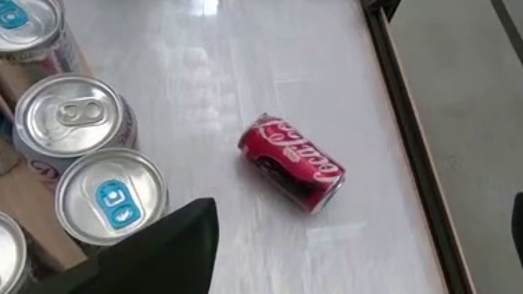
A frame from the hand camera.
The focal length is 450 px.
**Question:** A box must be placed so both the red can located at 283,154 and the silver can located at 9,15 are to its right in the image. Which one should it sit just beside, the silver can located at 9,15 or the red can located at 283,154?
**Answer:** the silver can

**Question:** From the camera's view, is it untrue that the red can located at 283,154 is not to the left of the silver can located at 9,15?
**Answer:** no

